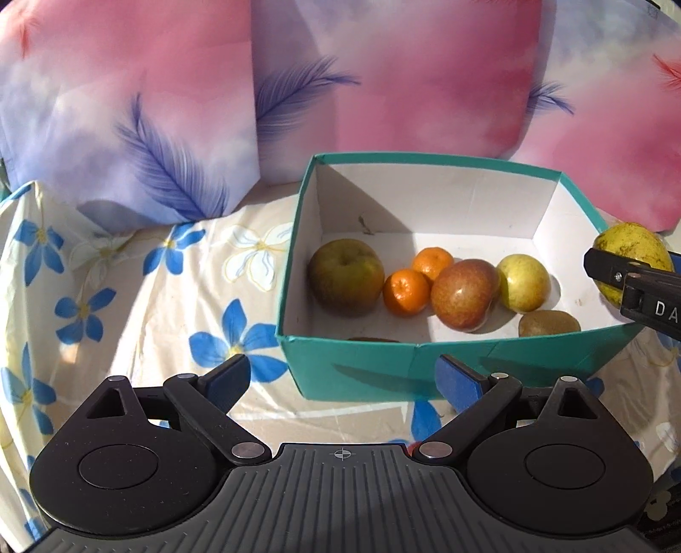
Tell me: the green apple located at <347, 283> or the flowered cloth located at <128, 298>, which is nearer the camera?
the green apple
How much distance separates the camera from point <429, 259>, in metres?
0.298 metres
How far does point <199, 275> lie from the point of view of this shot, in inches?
13.6 inches
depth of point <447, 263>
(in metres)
0.294 metres
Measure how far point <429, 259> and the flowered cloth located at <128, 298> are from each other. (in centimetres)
34.9 centimetres
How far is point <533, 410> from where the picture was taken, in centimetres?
7.9 centimetres
